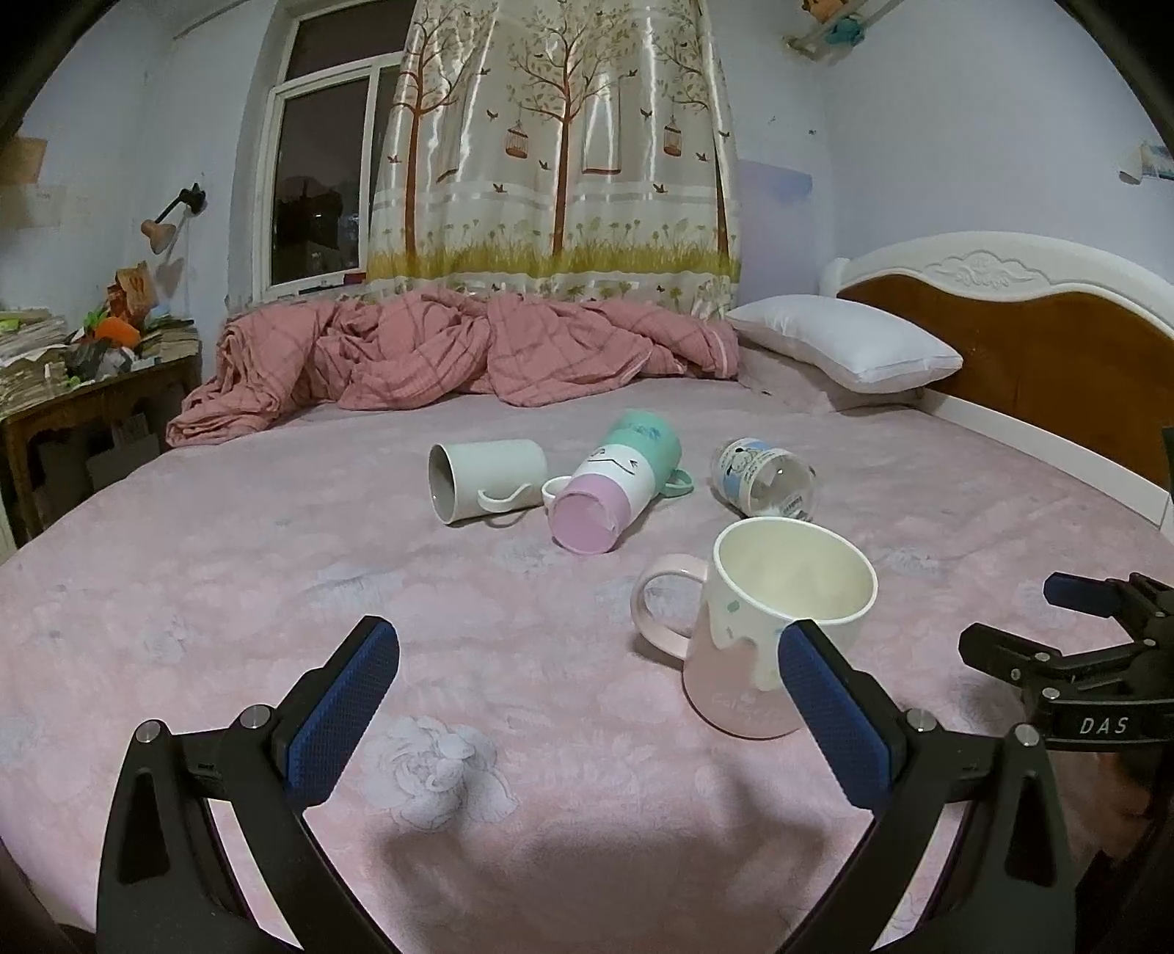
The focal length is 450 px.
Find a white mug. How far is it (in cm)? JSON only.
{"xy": [489, 481], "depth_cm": 43.3}
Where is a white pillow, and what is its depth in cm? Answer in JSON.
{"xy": [844, 353], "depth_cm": 84.5}
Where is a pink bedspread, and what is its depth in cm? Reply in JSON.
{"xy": [221, 588], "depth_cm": 30.2}
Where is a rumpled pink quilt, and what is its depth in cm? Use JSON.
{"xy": [456, 360], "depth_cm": 102.6}
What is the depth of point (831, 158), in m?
1.22
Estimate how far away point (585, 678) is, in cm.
24.3
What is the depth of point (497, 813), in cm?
15.4
